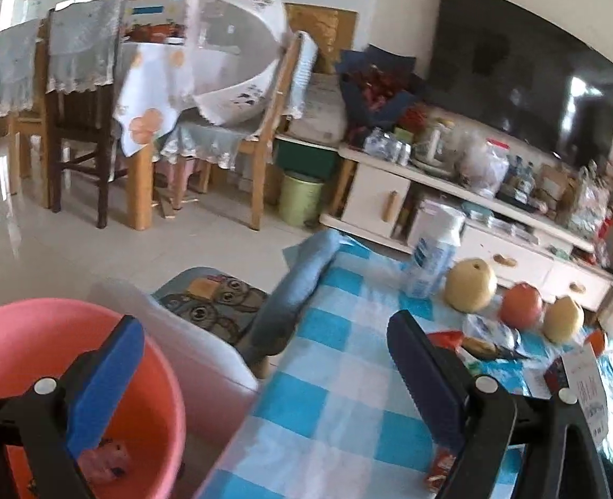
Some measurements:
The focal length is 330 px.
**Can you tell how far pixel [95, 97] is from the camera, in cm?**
approx. 93.1 centimetres

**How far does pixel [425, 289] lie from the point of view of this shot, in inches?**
approx. 17.7 inches

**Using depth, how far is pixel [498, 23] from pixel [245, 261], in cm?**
approx. 169.1 centimetres

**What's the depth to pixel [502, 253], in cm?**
approx. 135.2 centimetres

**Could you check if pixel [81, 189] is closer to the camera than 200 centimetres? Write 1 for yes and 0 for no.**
1

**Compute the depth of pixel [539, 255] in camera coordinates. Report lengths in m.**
approx. 1.303 metres

